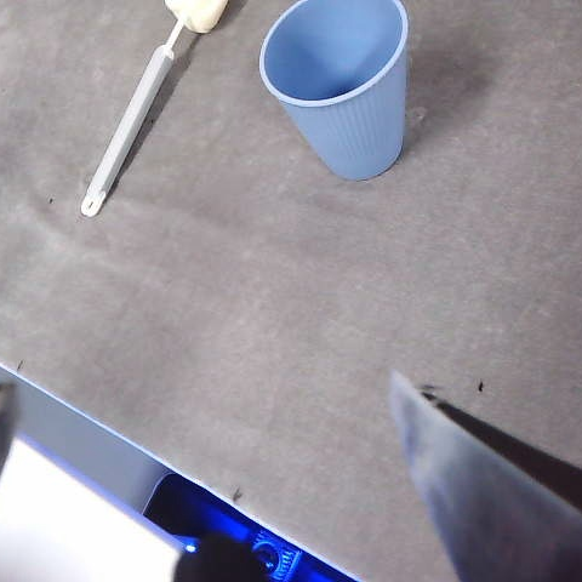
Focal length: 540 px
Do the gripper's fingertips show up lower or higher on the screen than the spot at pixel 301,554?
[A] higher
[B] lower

[A] higher

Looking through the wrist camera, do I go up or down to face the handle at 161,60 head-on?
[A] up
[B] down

[A] up

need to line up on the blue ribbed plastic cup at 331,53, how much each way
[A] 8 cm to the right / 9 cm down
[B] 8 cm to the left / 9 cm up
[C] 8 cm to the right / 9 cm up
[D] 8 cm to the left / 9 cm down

[C] 8 cm to the right / 9 cm up

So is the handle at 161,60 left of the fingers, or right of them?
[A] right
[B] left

[B] left

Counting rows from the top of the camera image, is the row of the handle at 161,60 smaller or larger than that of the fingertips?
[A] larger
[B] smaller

[B] smaller

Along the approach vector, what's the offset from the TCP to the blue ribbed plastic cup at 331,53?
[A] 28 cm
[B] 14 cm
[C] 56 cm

[A] 28 cm

